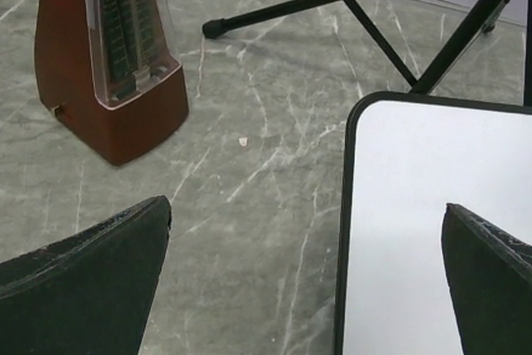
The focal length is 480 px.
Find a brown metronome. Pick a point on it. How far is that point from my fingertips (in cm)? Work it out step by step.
Where the fingertips would meet: at (304, 211), depth: about 14.9 cm
Brown metronome: at (107, 43), depth: about 33.4 cm
Forward = object depth - fingertip depth = 33.4 - 14.9 = 18.5 cm
Right of the fingertips: about -14.7 cm
Down from the fingertips: about -9.7 cm
Total distance = sqrt(forward^2 + right^2 + down^2) = sqrt(18.5^2 + (-14.7)^2 + (-9.7)^2) = 25.5 cm
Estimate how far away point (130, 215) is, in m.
0.121
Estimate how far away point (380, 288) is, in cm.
30.4
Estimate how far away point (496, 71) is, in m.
0.678
